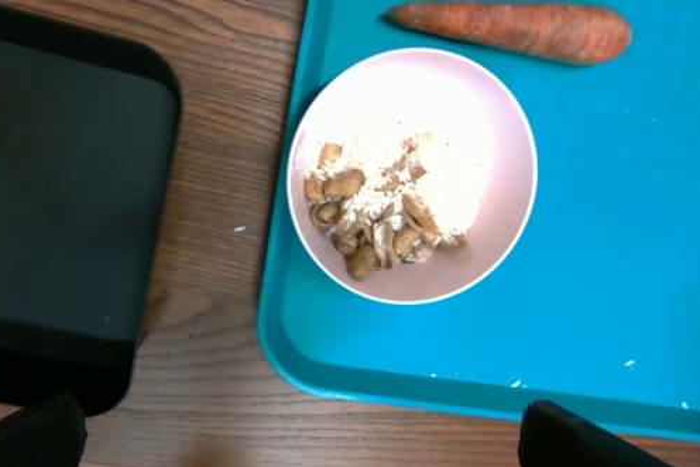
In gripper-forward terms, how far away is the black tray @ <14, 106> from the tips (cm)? The fingertips would come level with the black tray @ <14, 106> after a forward move of 17.6 centimeters.
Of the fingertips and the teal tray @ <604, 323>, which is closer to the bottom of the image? The fingertips are nearer the bottom of the image than the teal tray @ <604, 323>.
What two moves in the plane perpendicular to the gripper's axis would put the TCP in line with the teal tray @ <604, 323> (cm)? The in-plane displacement from the gripper axis to the teal tray @ <604, 323> amounts to 19.2 centimeters right and 9.5 centimeters down.
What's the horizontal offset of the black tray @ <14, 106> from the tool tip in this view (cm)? Taken left-right from the claw, the black tray @ <14, 106> is located 15.0 centimeters left.
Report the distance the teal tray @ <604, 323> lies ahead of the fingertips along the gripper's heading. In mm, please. The teal tray @ <604, 323> lies ahead of the gripper tips, along the gripper axis, by 171 millimeters.
